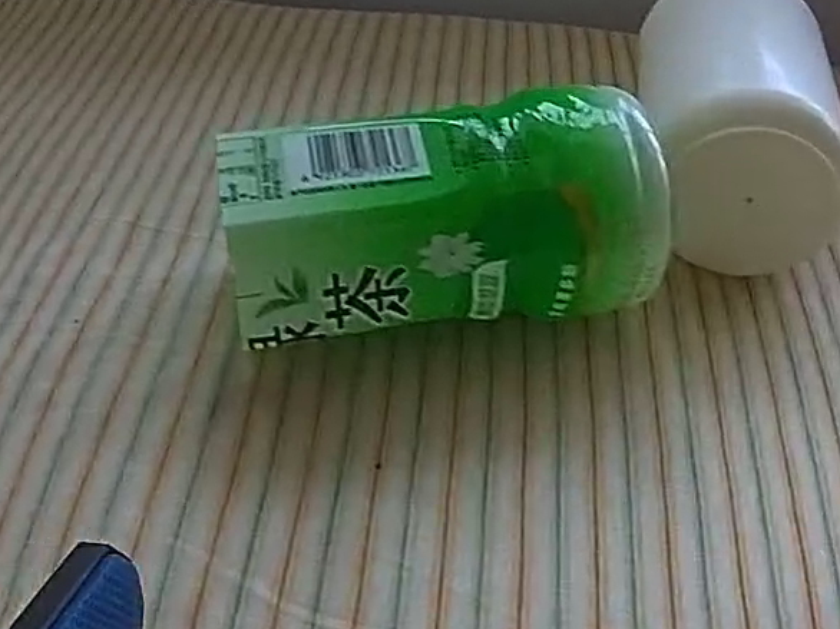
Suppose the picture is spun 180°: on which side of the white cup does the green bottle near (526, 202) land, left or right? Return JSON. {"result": "right"}
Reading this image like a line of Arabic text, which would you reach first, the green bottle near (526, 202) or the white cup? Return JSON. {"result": "the white cup"}
